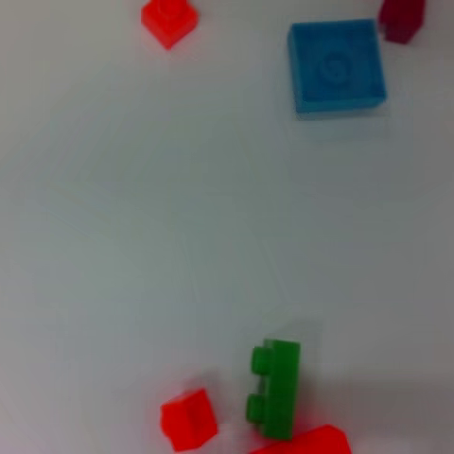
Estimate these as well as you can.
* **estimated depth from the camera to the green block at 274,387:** 18.9 cm
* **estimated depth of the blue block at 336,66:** 21.6 cm
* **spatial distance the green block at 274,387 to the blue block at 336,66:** 11.9 cm
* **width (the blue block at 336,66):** 3.4 cm
